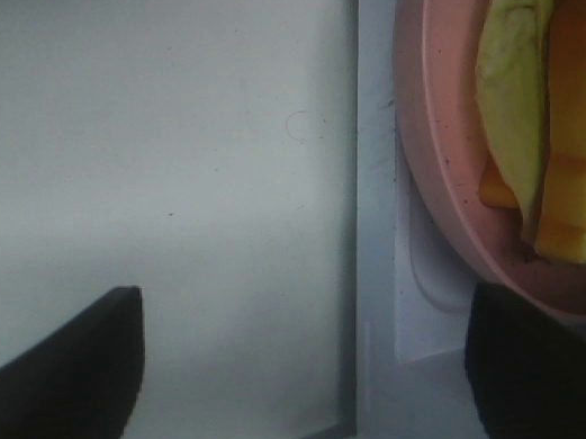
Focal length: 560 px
Measured from the camera, the spot at 387,1 is 23 cm away.
The spot at 123,381 and the spot at 371,143 are 16 cm apart.
As the crow flies, the spot at 138,351 to the spot at 387,1 is 17 cm.
